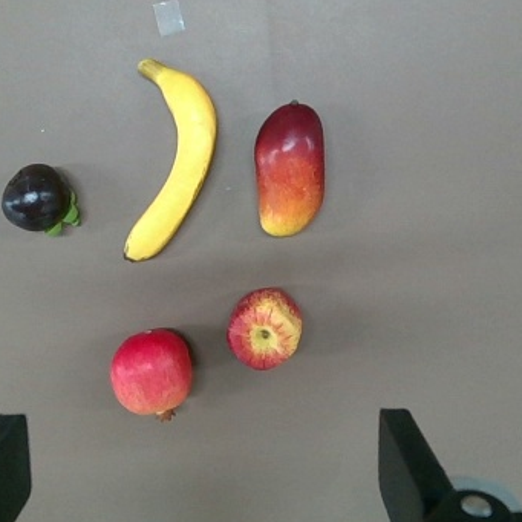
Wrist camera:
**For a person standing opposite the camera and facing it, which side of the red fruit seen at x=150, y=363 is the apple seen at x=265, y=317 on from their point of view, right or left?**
left

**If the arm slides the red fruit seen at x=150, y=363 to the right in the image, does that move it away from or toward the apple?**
toward

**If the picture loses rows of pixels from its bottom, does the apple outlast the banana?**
no

